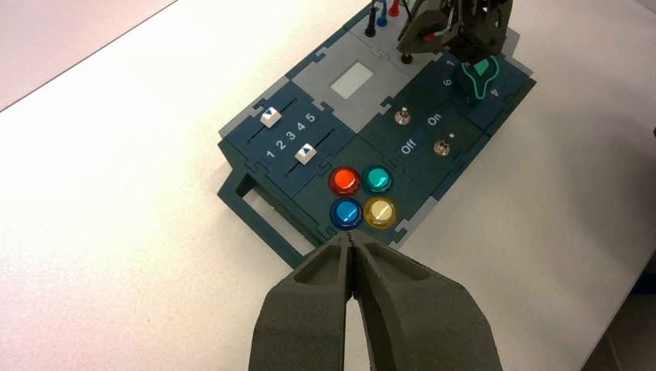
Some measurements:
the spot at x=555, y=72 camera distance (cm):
50.2
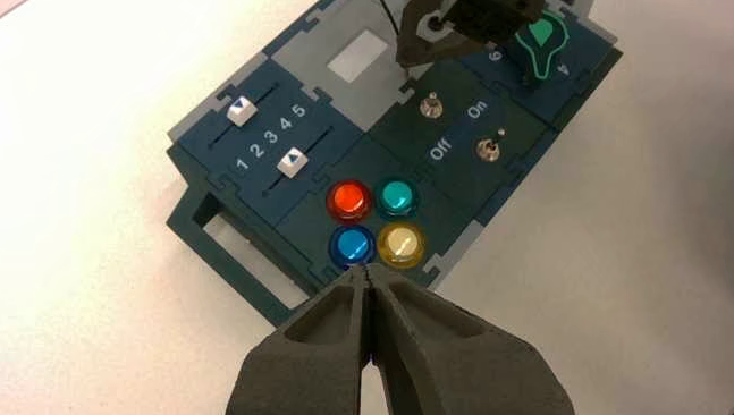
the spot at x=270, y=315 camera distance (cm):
32.0
